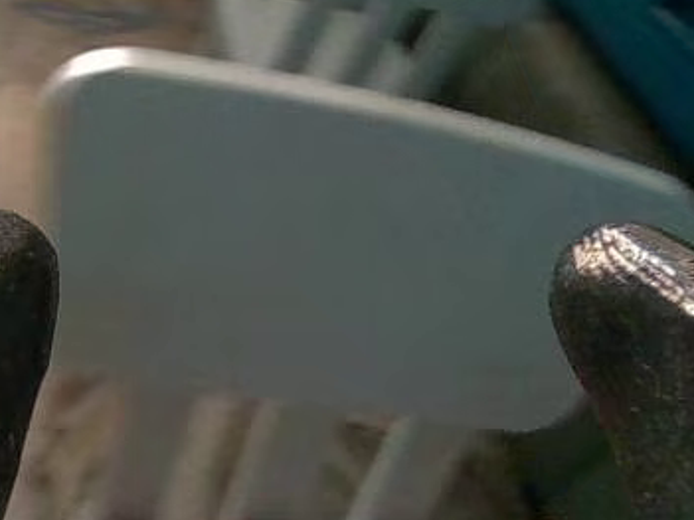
[request] I need to know which of the point at (681,64) and the point at (269,125) is farther from the camera.
[reply] The point at (681,64).
[request] How far off is the point at (208,149) from the point at (123,218)? Roughly is fine.
[reply] Approximately 0.05m.
[request] At what distance from the camera does the point at (26,295) appear? Roughly is fine.
[reply] Approximately 0.09m.
[request] What is the depth value of the point at (123,218)? Roughly is fine.
[reply] Approximately 0.38m.
[request] Estimate the depth separation of the point at (208,149) relative to the point at (685,307). Roughly is fine.
[reply] Approximately 0.29m.
